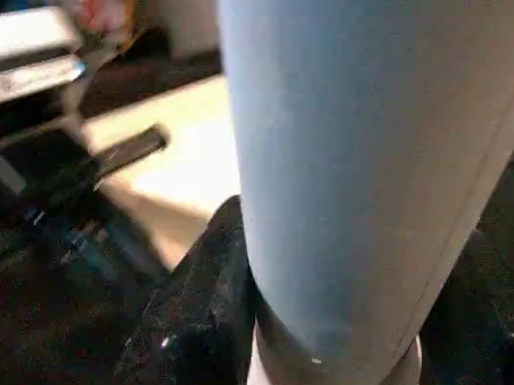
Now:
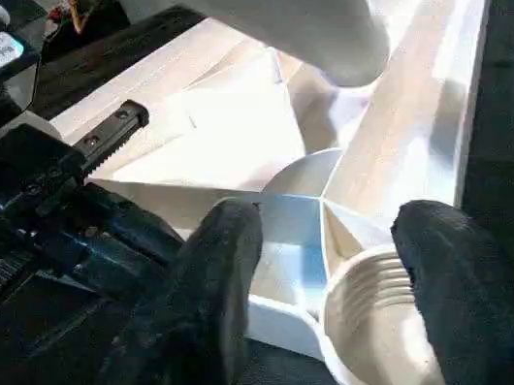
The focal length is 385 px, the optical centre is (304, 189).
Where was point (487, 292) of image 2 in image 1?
on the gripper
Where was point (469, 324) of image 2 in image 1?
on the gripper
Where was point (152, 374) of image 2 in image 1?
on the gripper
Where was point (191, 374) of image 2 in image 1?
on the gripper
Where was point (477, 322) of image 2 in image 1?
on the gripper
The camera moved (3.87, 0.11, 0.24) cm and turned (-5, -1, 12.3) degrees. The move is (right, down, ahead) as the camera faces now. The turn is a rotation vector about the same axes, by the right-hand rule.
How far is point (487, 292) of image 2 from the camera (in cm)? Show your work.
Same point in image 1: it moves with the camera, so can't triangulate
Estimated depth ≈ 6.8 cm
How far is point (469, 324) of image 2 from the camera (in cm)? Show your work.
Same point in image 1: it moves with the camera, so can't triangulate
Estimated depth ≈ 7.0 cm
